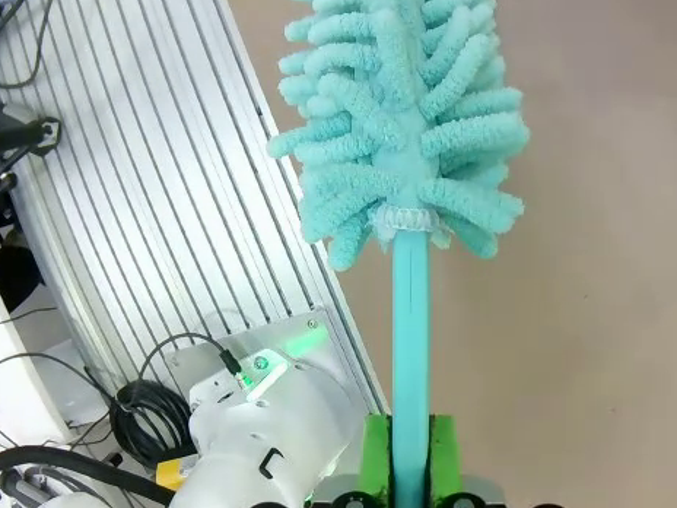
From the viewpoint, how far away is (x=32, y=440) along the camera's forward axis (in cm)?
68.8

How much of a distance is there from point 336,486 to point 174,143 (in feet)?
1.760

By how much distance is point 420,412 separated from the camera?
12.1cm

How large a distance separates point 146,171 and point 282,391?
30.3cm

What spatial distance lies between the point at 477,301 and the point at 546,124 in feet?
0.456

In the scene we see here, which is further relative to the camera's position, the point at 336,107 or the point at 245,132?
the point at 245,132

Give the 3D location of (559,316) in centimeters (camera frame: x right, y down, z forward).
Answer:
(16.4, 4.5, 36.7)

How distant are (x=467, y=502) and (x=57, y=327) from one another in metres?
0.780

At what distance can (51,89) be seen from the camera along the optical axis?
610mm

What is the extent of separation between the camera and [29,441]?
69.1 centimetres

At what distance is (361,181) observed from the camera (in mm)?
124

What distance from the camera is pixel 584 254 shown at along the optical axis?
34.9cm

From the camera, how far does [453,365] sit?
0.404 meters

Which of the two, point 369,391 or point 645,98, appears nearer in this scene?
point 645,98

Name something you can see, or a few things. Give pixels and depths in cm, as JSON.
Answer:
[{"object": "duster", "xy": [397, 89], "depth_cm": 12.3}]

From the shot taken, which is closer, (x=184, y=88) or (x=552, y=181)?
(x=552, y=181)

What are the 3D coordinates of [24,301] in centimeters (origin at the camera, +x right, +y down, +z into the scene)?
(-48.5, 6.4, 71.1)

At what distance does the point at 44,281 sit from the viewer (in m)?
0.712
